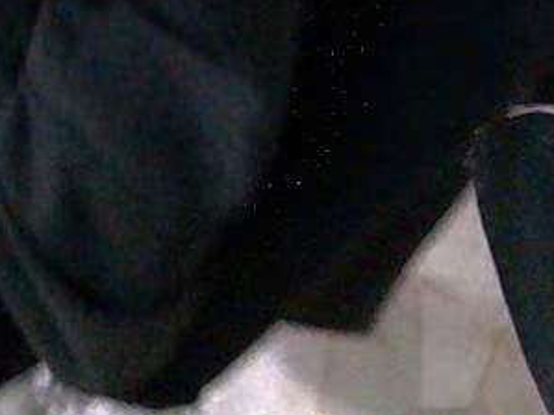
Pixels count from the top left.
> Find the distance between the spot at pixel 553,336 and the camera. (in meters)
0.088 meters
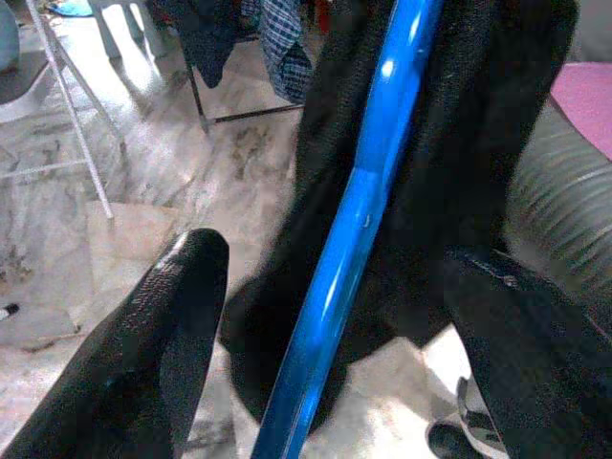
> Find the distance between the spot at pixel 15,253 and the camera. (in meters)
1.118 meters
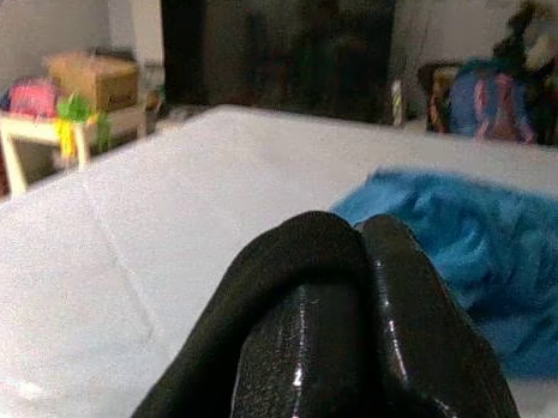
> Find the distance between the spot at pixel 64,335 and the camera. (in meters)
0.338 meters
